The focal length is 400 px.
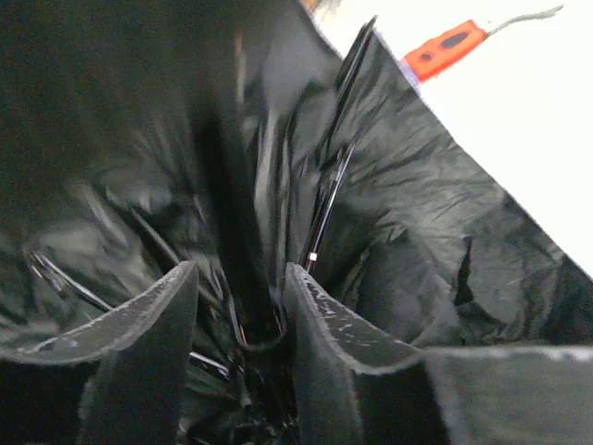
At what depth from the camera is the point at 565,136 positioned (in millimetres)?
417

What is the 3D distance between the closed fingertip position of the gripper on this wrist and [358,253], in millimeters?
153

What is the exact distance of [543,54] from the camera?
45.9cm

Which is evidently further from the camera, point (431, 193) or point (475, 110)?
point (475, 110)

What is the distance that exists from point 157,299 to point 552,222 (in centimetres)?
38.6

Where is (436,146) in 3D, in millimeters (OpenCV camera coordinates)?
(108, -58, 321)

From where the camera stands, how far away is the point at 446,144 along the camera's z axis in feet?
1.064

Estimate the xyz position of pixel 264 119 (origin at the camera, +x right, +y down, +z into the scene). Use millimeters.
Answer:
(-23, -71, 276)

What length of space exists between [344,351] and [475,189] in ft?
0.911

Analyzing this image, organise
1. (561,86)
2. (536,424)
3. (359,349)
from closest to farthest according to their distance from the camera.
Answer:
1. (536,424)
2. (359,349)
3. (561,86)

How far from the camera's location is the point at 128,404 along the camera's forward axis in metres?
0.063

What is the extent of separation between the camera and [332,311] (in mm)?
97

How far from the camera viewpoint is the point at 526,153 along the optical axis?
0.407m

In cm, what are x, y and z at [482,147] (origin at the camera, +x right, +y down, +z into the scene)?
(18.0, -7.3, 40.8)

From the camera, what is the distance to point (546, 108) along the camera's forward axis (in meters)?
0.430

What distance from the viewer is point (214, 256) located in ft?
0.870

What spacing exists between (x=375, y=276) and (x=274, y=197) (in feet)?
0.285

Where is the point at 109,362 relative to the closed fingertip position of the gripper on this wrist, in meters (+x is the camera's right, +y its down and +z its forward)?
(-0.008, 0.003, -0.089)

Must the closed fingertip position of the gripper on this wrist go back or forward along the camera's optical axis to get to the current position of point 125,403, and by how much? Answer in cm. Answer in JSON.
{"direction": "back", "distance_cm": 8.6}

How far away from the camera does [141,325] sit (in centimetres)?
8.3

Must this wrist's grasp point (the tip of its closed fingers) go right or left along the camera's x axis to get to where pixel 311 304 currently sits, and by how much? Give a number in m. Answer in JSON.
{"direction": "right", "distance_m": 0.024}

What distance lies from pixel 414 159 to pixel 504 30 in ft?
0.894

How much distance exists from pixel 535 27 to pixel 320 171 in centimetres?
36.0

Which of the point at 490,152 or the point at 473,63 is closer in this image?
the point at 490,152

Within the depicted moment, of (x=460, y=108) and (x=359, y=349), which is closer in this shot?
(x=359, y=349)

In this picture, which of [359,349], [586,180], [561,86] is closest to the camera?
[359,349]

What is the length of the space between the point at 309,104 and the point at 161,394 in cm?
24.5
